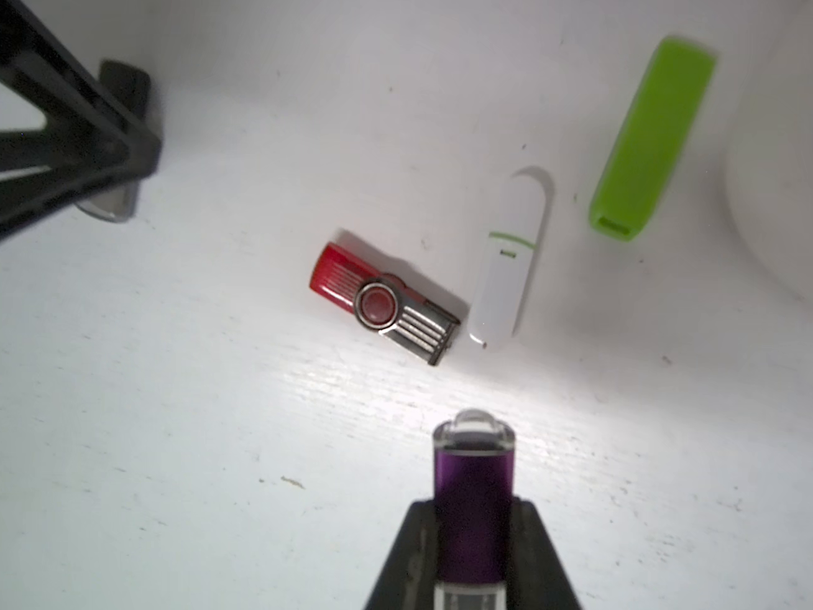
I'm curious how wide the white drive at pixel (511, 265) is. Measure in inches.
about 0.7 inches
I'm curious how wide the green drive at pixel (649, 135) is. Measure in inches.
about 0.8 inches
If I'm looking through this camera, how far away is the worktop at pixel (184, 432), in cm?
about 16.6 centimeters
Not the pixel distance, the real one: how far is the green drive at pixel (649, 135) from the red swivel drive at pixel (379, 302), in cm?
about 10.0 centimeters
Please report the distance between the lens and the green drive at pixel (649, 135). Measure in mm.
about 132 millimeters
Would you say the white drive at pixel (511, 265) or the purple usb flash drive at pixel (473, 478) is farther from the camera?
the white drive
